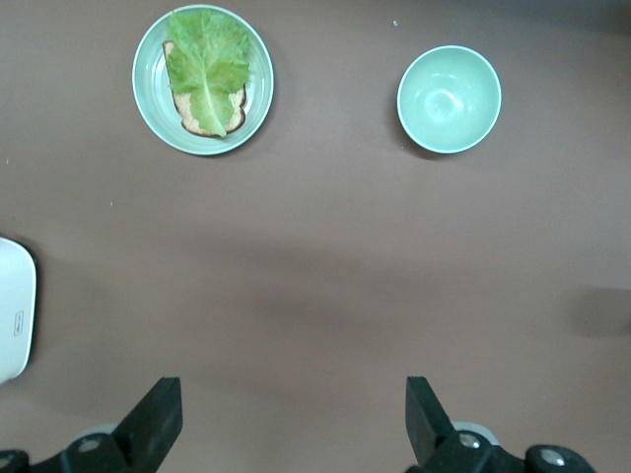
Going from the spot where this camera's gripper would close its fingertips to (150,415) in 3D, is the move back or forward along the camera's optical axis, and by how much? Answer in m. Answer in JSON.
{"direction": "back", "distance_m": 0.041}

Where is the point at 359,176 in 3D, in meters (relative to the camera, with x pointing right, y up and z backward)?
(0.060, 0.094, -0.565)

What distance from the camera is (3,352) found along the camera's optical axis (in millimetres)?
556

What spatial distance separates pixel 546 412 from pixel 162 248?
67.0 cm

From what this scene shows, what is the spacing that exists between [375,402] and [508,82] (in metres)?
0.53

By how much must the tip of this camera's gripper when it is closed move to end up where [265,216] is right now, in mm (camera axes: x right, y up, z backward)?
(-70, 99, -414)

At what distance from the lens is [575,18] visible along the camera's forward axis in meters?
0.52

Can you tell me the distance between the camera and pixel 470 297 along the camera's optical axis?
1.931ft

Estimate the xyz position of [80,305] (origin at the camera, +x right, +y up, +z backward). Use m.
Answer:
(-0.385, -0.105, -0.612)

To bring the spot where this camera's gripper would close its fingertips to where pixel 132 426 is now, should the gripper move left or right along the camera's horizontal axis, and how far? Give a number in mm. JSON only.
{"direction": "left", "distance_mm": 46}

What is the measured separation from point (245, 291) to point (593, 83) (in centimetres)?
58.6

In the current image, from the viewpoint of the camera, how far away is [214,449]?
0.65m

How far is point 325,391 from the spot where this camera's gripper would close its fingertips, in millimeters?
494

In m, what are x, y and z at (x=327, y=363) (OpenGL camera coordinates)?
(0.015, -0.197, -0.614)

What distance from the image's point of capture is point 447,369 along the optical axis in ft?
2.00

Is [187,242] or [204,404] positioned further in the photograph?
[204,404]

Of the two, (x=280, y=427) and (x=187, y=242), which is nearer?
(x=187, y=242)

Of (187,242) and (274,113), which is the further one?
(187,242)

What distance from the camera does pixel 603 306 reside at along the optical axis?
58.4cm

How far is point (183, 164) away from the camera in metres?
0.57

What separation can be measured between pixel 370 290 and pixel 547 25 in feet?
1.47

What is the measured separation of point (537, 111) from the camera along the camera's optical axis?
54.1 cm

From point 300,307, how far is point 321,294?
41 millimetres

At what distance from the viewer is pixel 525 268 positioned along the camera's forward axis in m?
0.58

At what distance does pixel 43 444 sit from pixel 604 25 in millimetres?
1089
